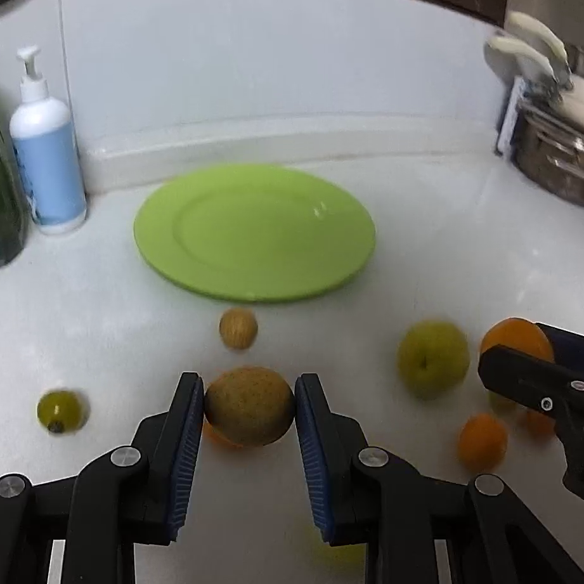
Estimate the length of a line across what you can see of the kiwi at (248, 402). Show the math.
Physical size ≈ 2.5 cm
Edge pixels: (247, 366), (251, 447)
Size in pixels = √((251 − 247)² + (447 − 366)²) = 81 px
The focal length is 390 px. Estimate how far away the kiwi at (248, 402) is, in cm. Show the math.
Distance = focal length × physical size ÷ size in pixels = 390 × 2.5 ÷ 81 = 12.0 cm
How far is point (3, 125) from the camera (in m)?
0.337
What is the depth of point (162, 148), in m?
0.425
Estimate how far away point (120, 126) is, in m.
0.400
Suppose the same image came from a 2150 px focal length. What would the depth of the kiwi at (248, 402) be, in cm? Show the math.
Distance = focal length × physical size ÷ size in pixels = 2150 × 2.5 ÷ 81 = 66.4 cm
